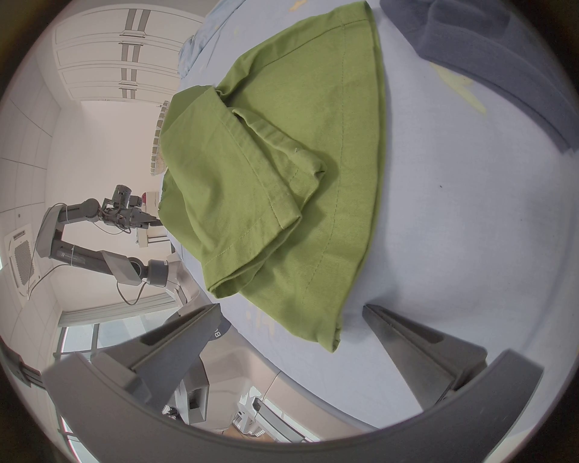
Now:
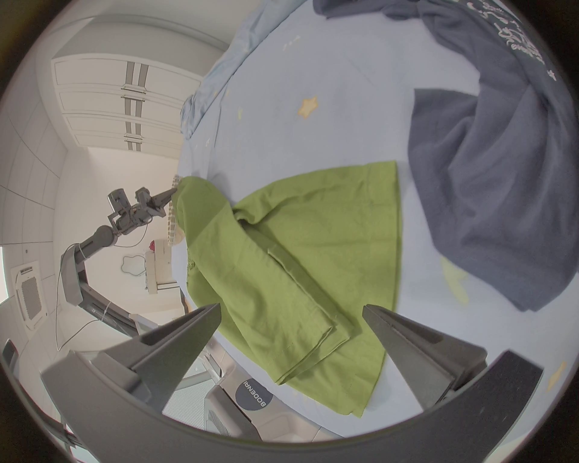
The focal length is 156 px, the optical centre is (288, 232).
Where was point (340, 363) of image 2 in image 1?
[306, 239]
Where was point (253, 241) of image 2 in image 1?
[220, 105]
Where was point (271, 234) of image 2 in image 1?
[242, 101]
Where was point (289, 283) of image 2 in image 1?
[250, 135]
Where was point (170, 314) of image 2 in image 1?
hidden
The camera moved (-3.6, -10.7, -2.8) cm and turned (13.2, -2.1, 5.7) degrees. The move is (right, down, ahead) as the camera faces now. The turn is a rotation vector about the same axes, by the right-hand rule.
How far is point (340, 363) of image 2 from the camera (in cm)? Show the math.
Match in image 1: (306, 239)
Lens distortion: too large to triangulate
Depth ≈ 12.5 cm
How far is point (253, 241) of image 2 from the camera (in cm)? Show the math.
Match in image 1: (220, 105)
Lens distortion: too large to triangulate
Depth ≈ 19.0 cm
